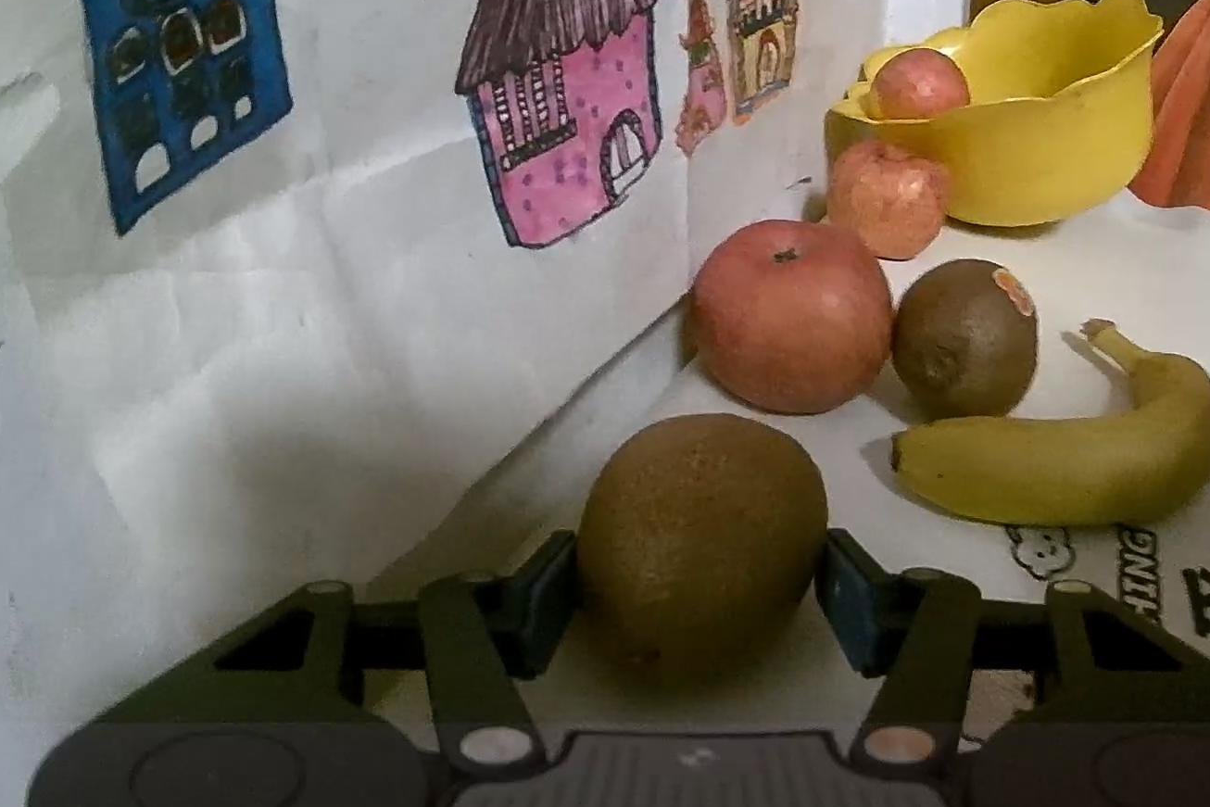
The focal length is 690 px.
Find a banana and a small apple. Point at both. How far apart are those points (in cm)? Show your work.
Banana: at (1064, 470), depth ≈ 17.8 cm
Small apple: at (888, 196), depth ≈ 31.7 cm
Difference across the image ≈ 11.6 cm
Depth difference = 31.7 − 17.8 = 13.9 cm
Total distance = √(difference across the image² + depth difference²) = √(11.6² + 13.9²) = 18.1 cm
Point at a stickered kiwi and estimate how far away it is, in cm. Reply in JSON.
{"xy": [966, 340], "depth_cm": 20.2}
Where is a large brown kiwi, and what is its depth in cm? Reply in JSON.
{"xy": [702, 535], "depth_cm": 13.2}
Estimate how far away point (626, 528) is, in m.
0.14
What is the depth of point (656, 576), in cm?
12.9
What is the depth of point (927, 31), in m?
0.50
